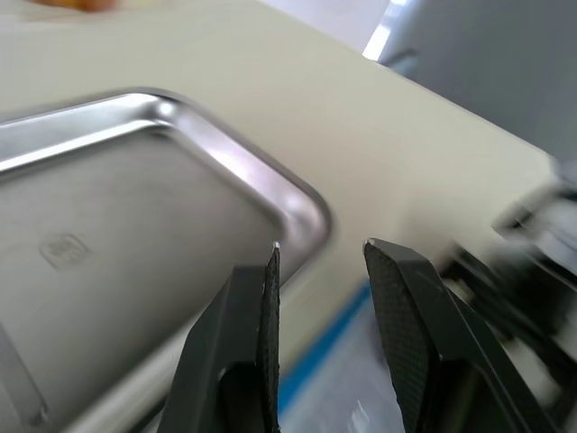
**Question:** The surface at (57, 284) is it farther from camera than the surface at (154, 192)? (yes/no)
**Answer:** no

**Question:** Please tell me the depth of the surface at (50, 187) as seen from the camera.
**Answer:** 23.3 cm

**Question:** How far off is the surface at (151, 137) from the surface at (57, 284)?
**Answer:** 15.2 cm

